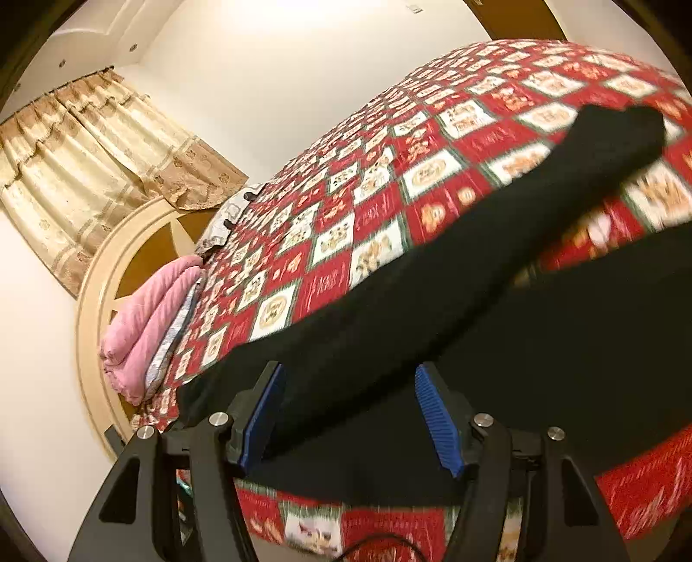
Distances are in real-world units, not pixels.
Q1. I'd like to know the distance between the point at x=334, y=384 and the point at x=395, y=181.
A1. 29.5 cm.

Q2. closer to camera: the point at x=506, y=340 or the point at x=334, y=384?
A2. The point at x=506, y=340.

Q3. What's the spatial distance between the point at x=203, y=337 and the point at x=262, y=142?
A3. 211.1 cm.

